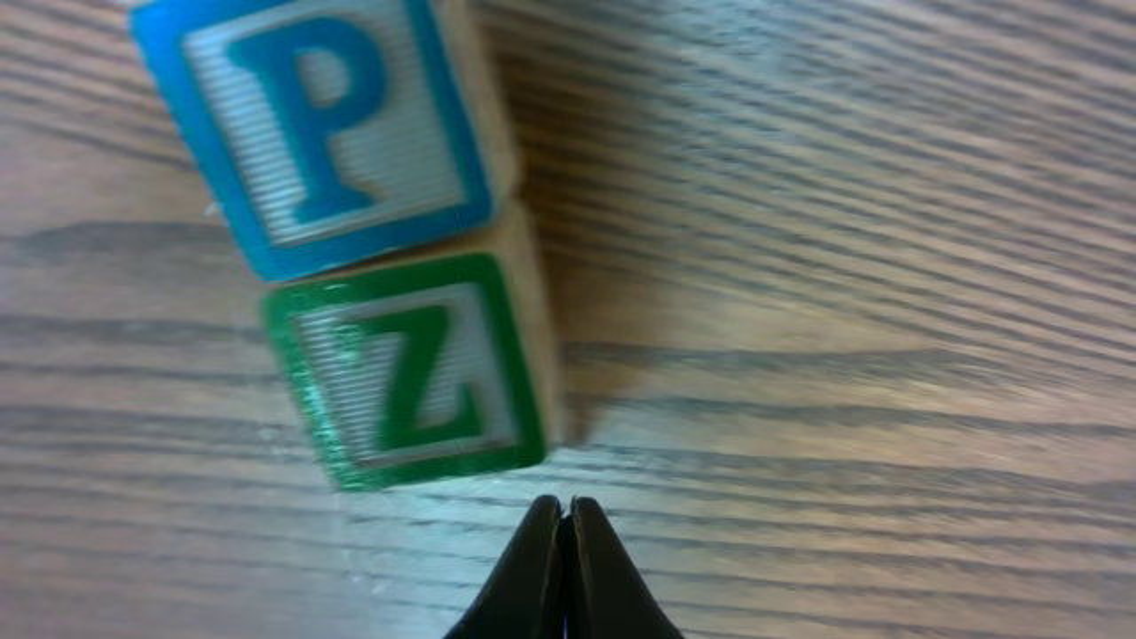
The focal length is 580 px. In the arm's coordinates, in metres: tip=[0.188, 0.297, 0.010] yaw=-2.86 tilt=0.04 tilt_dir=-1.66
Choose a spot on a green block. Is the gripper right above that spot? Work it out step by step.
Green block: pixel (396, 338)
Going straight down, the gripper lands at: (561, 461)
Error right in the image ≈ -0.020 m
Error up in the image ≈ 0.039 m
Image right, in the arm's axes = (cos(yaw), sin(yaw)) = (cos(-2.86), sin(-2.86)) = (-0.961, -0.278)
Image up, in the arm's axes = (-sin(yaw), cos(yaw)) = (0.278, -0.961)
Move = error right · image right + error up · image up = -0.020 · (-0.961, -0.278) + 0.039 · (0.278, -0.961) = (0.030, -0.032) m
Goal = tip + move = (0.188, 0.297) + (0.030, -0.032) = (0.218, 0.265) m
Length of the move = √(0.030² + (-0.032)²) = 0.044 m
Lined up (within 0.02 m)? 0.044 ≥ 0.02, so no
